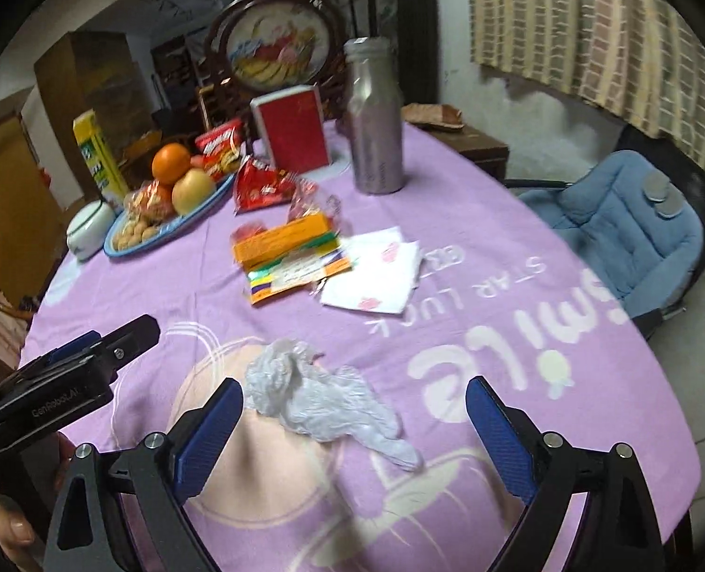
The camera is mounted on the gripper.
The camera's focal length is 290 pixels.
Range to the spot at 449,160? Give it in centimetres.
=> around 42.4 cm
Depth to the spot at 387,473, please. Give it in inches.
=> around 6.3 in
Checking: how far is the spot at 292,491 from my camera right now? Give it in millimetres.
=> around 157 mm
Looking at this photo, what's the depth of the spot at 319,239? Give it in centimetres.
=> around 28.8 cm
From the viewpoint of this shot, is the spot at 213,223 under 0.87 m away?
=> yep
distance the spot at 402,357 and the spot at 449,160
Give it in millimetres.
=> around 355 mm
